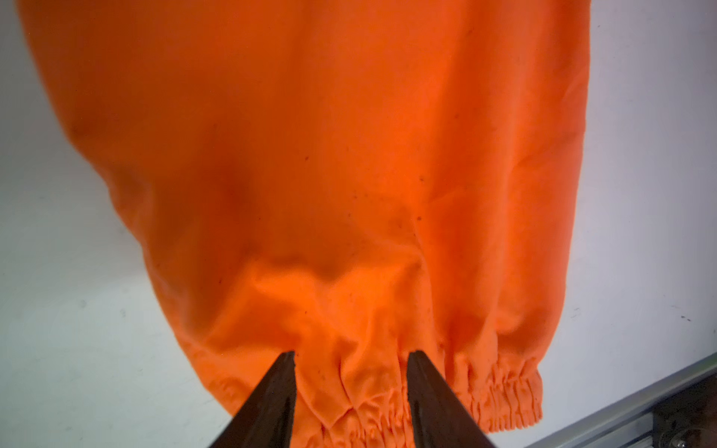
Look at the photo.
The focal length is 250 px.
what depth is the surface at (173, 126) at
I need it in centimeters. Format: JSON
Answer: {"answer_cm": 12.8}
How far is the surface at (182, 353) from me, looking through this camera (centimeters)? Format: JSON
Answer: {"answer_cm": 15.5}
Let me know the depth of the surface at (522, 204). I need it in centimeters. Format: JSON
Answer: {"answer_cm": 16.1}
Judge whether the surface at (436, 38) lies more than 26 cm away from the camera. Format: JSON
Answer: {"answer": false}
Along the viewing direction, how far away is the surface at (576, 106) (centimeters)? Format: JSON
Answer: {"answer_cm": 15.7}
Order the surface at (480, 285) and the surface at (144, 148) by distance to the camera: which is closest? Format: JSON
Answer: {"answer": "surface at (144, 148)"}
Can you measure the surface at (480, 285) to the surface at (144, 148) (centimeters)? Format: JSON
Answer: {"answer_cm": 19.8}
